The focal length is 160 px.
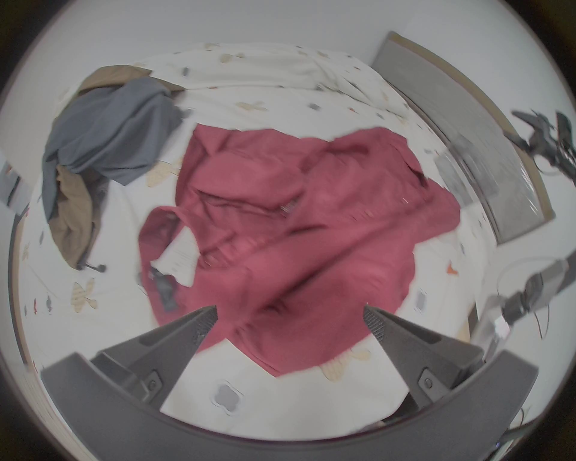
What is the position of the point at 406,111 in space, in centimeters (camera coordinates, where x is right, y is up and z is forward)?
(50.6, 51.2, 45.2)

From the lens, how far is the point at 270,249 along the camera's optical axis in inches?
7.12

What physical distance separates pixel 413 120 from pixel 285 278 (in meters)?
0.959

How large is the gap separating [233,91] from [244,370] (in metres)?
0.612

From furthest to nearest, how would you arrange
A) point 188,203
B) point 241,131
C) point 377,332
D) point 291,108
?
point 291,108 → point 241,131 → point 188,203 → point 377,332

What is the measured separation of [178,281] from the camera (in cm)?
15.1

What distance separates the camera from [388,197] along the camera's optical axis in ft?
0.842

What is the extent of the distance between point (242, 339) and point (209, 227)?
0.444ft

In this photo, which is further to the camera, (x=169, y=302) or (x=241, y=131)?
(x=241, y=131)

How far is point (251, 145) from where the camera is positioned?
21.7 centimetres

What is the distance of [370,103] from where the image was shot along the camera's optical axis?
438mm

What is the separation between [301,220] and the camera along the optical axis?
0.217 metres

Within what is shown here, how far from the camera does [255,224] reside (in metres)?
0.202

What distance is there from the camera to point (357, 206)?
0.241 metres

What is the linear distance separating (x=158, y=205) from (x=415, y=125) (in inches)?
37.74

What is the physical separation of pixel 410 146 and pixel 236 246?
0.608 meters

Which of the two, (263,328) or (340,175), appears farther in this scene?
(340,175)

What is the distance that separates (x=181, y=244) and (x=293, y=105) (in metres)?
0.420

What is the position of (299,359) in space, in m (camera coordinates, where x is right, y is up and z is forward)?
(0.013, -0.144, 0.144)

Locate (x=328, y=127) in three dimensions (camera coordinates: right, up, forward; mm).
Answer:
(97, 252, 329)

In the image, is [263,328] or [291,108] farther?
[291,108]

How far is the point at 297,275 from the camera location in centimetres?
17.1

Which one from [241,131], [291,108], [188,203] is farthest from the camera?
[291,108]
